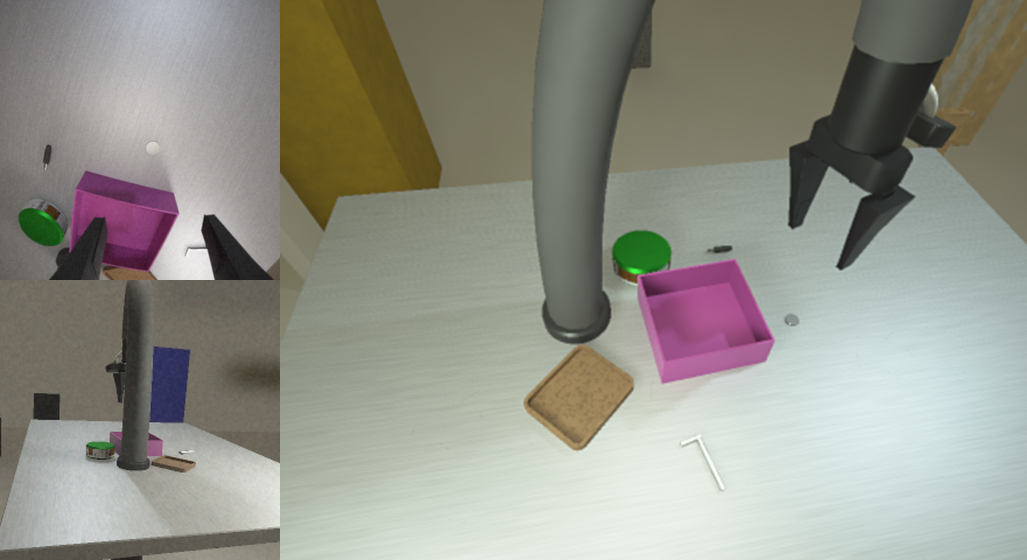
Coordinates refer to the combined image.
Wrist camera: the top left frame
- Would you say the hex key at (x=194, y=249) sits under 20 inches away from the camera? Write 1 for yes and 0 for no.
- 1
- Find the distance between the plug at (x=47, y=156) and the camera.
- 10.0 inches.
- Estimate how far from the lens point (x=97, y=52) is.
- 8.8 inches.
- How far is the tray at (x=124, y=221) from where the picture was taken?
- 11.6 inches.
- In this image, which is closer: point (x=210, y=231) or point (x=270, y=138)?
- Point (x=210, y=231).
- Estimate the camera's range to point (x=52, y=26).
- 8.3 inches.
